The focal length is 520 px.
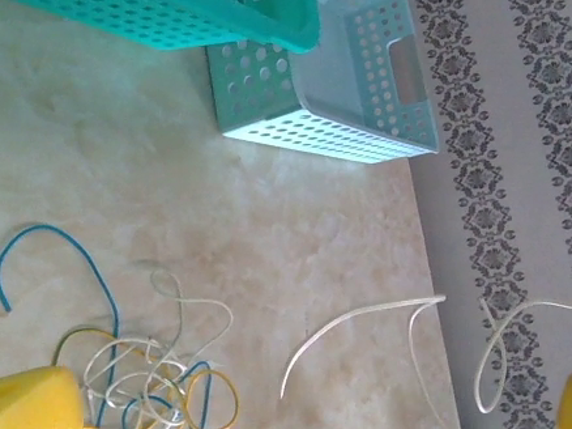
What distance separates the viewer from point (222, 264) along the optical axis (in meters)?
0.367

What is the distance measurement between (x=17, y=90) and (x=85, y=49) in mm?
56

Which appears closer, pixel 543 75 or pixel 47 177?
pixel 47 177

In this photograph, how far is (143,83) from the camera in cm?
34.0

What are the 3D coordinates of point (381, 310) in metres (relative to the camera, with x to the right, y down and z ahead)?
(0.105, 0.104, 0.556)

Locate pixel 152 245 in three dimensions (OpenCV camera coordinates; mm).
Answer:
(-82, 19, 320)

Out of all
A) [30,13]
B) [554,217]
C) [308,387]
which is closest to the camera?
[30,13]

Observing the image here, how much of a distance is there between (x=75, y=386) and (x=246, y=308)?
0.282 m

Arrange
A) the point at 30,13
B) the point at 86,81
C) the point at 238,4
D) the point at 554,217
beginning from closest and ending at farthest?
1. the point at 238,4
2. the point at 30,13
3. the point at 86,81
4. the point at 554,217

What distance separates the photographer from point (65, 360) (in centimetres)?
26.0

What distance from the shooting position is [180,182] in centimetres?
34.9

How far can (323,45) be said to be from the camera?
0.566 meters

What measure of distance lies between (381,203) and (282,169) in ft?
0.662

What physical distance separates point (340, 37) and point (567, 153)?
350 millimetres

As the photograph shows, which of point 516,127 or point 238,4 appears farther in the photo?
point 516,127

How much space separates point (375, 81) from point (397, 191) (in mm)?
146

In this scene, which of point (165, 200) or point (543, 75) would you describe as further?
point (543, 75)

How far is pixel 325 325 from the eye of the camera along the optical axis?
1.502 feet

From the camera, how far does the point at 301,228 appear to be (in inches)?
18.03

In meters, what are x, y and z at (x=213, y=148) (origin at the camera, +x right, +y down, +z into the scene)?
(-0.053, -0.049, 0.385)

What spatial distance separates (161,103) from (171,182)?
54mm

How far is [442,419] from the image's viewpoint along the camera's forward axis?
0.624 meters

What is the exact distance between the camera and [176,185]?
34.7cm
